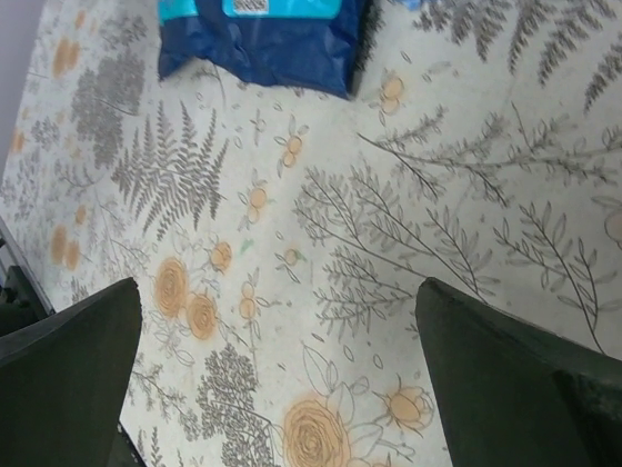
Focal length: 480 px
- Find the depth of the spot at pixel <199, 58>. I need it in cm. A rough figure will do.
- About 30 centimeters.
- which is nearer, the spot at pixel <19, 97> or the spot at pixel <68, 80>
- The spot at pixel <68, 80>.
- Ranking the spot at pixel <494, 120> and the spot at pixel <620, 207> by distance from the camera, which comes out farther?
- The spot at pixel <494, 120>.
